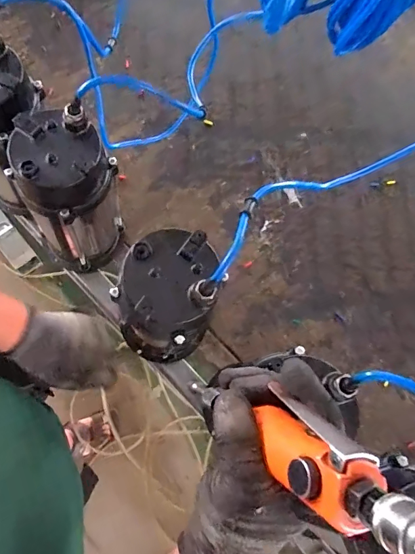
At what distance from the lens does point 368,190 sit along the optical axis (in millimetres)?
842

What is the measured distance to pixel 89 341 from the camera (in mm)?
498

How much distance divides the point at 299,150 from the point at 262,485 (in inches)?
27.49

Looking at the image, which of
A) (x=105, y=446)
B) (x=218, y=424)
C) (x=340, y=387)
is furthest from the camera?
(x=105, y=446)

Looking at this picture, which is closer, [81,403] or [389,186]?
[389,186]

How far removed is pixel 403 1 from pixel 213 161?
15.60 inches

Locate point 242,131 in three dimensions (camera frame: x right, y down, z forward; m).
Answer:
(0.065, -0.290, 0.827)

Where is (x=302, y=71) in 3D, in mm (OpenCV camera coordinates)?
(187, -416, 858)

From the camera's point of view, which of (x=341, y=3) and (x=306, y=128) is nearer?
(x=341, y=3)

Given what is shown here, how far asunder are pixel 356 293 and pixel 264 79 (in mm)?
471

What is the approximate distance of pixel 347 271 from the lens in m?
0.804

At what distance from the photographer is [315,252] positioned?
787 millimetres

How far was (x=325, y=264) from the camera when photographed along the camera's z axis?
2.582 ft

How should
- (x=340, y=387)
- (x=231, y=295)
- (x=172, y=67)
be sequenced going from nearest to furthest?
(x=340, y=387)
(x=231, y=295)
(x=172, y=67)

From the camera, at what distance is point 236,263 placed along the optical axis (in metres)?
0.737

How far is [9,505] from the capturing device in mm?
300

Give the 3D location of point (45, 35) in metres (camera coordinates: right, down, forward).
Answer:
(-0.348, -0.515, 0.828)

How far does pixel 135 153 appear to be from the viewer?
0.810 m

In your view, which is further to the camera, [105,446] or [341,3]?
[105,446]

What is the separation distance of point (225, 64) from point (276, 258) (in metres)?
0.427

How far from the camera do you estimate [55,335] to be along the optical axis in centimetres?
48.1

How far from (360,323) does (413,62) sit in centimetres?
67.1

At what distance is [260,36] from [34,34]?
1.560ft
